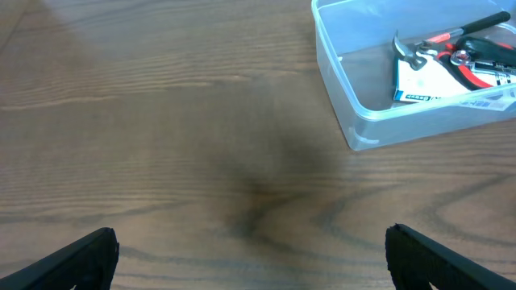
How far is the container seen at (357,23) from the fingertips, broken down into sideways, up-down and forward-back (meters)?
It needs 0.133 meters right, 0.065 meters up and 0.322 meters forward.
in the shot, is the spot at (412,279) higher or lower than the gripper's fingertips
The spot at (412,279) is lower in the shot.
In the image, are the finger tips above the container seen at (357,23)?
No.
